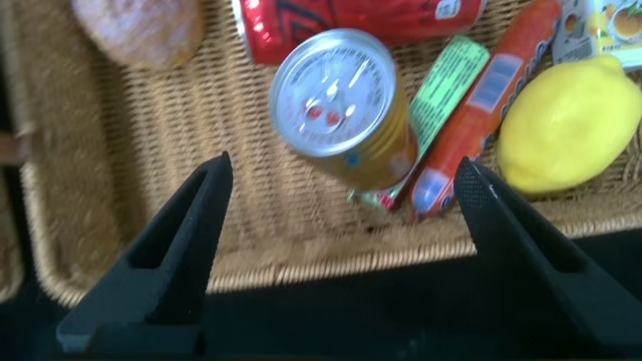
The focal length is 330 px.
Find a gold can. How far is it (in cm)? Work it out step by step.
Location: (337, 95)
Edges: (281, 137), (403, 92)
Size in pixels = sqrt((403 - 281)**2 + (137 - 92)**2) = 130 px
Real size ~ 5.8 cm
Depth = focal length * real size / size in pixels = 330 * 5.8 / 130 = 14.7 cm
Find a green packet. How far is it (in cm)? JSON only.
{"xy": [462, 59], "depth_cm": 21.9}
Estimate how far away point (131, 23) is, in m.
0.189
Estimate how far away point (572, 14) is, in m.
0.213
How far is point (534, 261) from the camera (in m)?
0.079
